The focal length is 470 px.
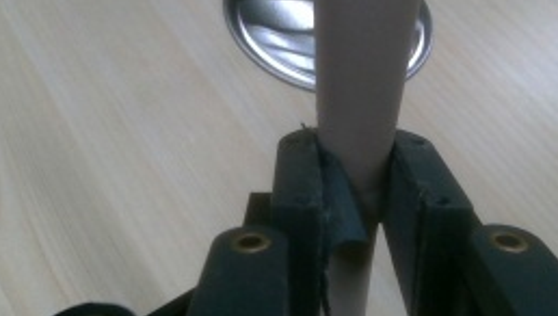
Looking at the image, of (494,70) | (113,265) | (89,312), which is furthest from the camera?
(494,70)

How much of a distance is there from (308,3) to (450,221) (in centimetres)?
26.8

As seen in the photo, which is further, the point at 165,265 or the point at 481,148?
the point at 481,148

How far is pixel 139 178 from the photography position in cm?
25.2

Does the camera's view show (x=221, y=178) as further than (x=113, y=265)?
Yes

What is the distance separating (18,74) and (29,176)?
2.58 inches

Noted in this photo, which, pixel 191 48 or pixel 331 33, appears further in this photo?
pixel 191 48

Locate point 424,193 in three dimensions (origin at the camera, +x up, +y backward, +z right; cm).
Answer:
(-0.6, -7.6, 2.4)

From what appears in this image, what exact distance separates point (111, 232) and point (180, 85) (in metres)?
0.094

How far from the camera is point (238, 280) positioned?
6.3 centimetres

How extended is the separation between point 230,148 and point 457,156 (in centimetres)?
13.7

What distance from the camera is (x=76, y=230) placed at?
0.774ft

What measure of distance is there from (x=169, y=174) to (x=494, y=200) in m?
0.186

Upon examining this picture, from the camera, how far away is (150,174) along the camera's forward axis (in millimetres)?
254

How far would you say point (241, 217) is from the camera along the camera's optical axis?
249mm

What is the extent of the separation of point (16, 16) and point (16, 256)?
0.494 ft

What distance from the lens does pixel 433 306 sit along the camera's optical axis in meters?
0.078

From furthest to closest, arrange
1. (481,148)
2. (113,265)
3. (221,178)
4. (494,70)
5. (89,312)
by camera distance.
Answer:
(494,70), (481,148), (221,178), (113,265), (89,312)

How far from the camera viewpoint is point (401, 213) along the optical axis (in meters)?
0.086

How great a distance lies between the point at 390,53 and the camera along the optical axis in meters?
0.072

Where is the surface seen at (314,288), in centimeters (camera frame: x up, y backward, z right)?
(-2.1, -7.8, 0.6)

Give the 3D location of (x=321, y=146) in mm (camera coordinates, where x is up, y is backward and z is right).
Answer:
(2, -93, 8)

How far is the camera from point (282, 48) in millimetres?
297
